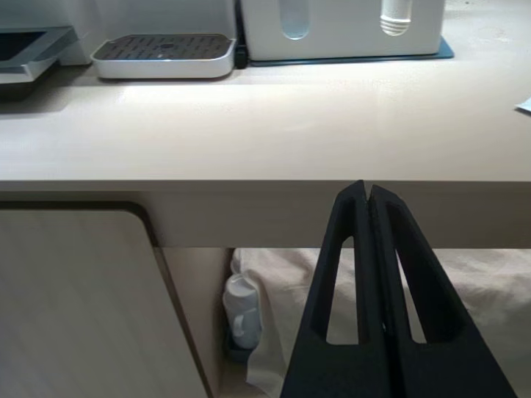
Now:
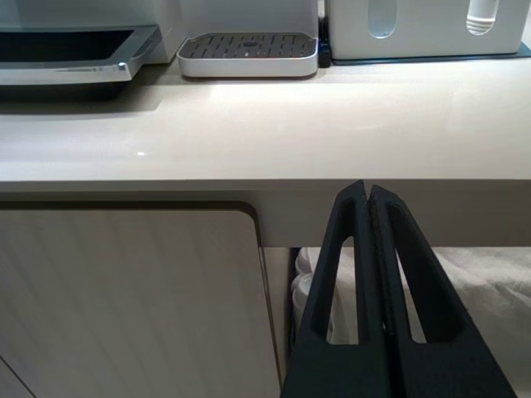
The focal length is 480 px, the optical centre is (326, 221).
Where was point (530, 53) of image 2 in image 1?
[451, 54]
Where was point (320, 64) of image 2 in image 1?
[236, 66]
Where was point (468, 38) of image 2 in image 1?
[386, 39]
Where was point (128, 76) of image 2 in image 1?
[30, 77]
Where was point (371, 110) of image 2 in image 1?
[273, 111]
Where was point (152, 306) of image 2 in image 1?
[61, 304]
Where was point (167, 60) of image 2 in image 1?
[86, 62]
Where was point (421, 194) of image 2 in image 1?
[303, 195]
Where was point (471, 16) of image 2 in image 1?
[386, 16]
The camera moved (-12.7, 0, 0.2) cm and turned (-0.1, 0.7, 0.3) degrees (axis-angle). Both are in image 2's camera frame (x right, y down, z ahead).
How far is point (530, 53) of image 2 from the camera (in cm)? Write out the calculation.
Match in image 1: (451, 54)
Lens distortion: small
Corrected for the turn = (451, 54) rotated by (0.1, -0.7, -0.3) degrees = (444, 53)
Shift in x = 444 - 530 = -86 px
Pixels from centre = 444 - 326 = 118 px
Depth = (focal length × move right - pixels from centre × move ahead) / shift = (480 × (-12.7) - 118 × 0.2) / (-86) = (-6096 - 23.6) / (-86) = -6119.6 / (-86) = 71.2 cm
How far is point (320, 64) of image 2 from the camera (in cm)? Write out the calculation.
Match in image 1: (236, 66)
Lens distortion: small
Corrected for the turn = (236, 66) rotated by (0.1, -0.7, -0.3) degrees = (229, 65)
Shift in x = 229 - 320 = -91 px
Pixels from centre = 229 - 326 = -97 px
Depth = (focal length × move right - pixels from centre × move ahead) / shift = (480 × (-12.7) - (-97) × 0.2) / (-91) = (-6096 - (-19.4)) / (-91) = -6076.6 / (-91) = 66.8 cm
